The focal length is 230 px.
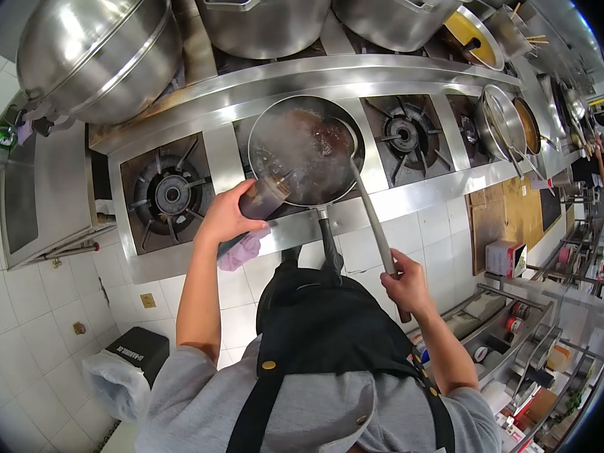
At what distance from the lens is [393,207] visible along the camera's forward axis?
697 mm

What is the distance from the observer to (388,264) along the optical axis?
0.423m

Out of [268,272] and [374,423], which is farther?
[268,272]

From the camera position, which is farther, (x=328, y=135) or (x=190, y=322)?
(x=328, y=135)

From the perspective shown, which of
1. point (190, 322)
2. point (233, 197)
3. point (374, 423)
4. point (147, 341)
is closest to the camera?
point (374, 423)

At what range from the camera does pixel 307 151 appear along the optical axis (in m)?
0.573

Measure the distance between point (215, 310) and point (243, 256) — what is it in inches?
9.13

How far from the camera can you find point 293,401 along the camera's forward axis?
177 millimetres

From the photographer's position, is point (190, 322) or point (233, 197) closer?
point (190, 322)

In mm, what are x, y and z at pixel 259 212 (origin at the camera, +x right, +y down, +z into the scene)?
(-78, -25, 427)

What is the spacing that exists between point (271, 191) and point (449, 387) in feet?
1.653

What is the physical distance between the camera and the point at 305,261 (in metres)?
1.352

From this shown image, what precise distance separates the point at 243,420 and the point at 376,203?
25.61 inches

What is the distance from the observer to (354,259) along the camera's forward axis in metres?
1.449

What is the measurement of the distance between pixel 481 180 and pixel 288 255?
1073 mm

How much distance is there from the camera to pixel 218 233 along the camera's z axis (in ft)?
1.226

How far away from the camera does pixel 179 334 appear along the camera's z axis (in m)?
0.331

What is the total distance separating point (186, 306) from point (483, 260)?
2142mm

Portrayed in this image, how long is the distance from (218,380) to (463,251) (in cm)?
189.2

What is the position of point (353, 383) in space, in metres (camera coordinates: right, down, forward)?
(0.059, 0.171, 0.210)

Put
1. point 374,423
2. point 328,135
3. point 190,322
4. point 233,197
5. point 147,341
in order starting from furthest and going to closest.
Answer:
1. point 147,341
2. point 328,135
3. point 233,197
4. point 190,322
5. point 374,423

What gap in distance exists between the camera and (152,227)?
22.87 inches

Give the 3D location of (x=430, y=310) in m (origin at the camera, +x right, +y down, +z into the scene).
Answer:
(0.228, 0.148, 0.350)
